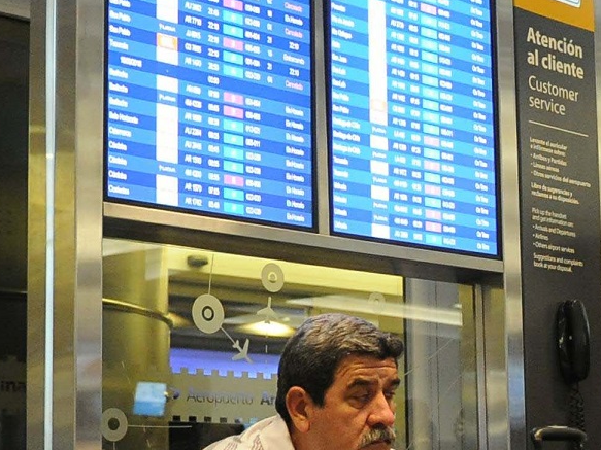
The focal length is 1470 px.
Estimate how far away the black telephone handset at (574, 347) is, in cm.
361.3
